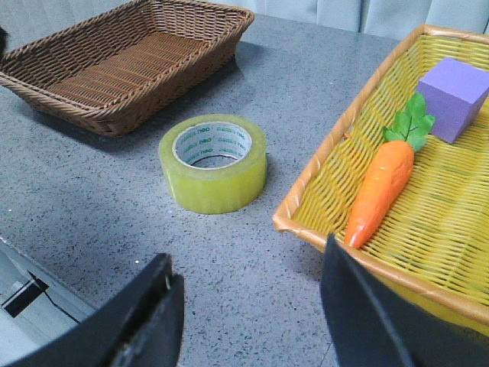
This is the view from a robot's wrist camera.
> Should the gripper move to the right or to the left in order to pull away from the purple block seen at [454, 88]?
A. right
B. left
B
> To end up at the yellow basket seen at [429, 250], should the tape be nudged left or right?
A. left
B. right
B
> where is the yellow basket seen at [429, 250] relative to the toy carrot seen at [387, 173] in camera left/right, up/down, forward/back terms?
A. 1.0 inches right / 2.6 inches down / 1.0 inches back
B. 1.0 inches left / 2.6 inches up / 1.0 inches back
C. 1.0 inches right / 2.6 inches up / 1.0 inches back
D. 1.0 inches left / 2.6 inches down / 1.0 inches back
A
